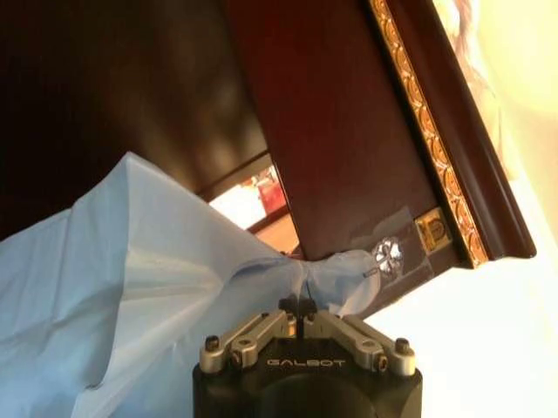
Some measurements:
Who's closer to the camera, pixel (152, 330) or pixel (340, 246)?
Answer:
pixel (152, 330)
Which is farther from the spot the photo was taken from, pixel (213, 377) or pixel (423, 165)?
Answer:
pixel (423, 165)
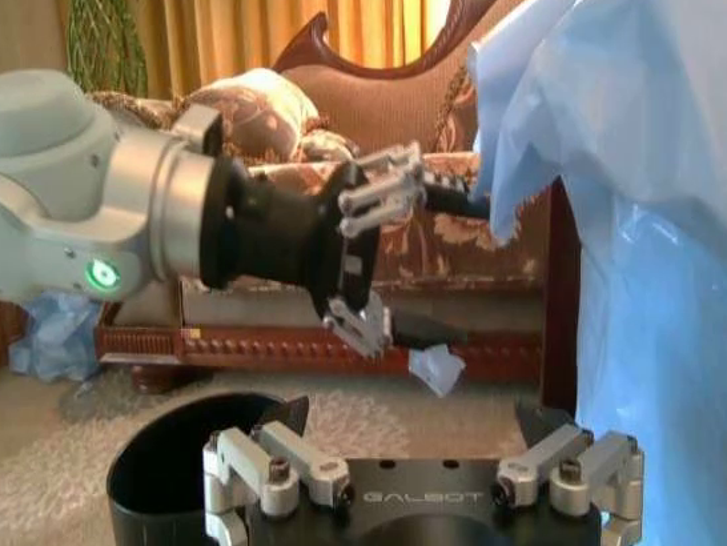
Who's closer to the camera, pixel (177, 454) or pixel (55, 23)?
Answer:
pixel (177, 454)
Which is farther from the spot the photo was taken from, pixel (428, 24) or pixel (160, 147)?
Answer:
pixel (428, 24)
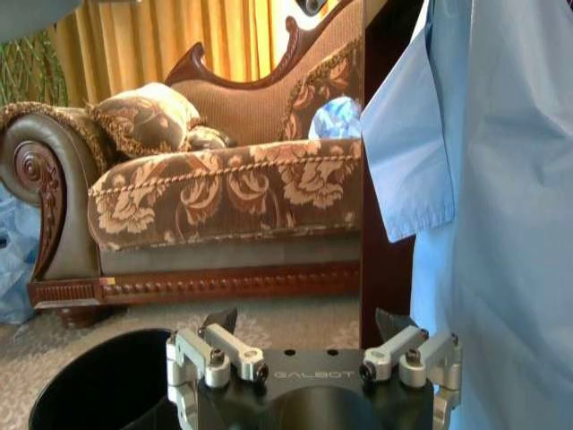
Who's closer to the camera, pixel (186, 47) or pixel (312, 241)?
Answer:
pixel (312, 241)
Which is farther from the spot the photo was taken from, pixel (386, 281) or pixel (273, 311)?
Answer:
pixel (273, 311)
